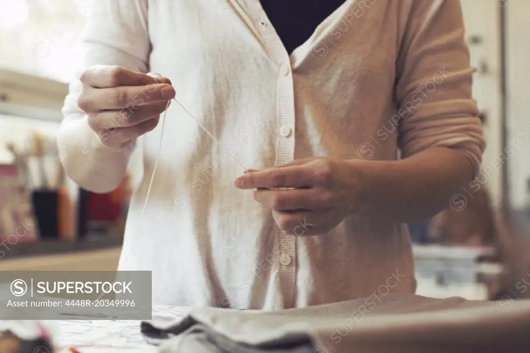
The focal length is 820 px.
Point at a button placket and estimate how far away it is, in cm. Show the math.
Position in the image: (282, 141)
Edge pixels: (256, 1), (292, 306)
Span in pixels = √((292 − 256)² + (306 − 1)²) = 307 px
Real span ≈ 38.0 cm
Depth = focal length × real span ÷ span in pixels = 820 × 38.0 ÷ 307 = 101.5 cm
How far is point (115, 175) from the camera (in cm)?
103.7
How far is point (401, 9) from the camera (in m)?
1.060
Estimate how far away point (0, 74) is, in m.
1.446
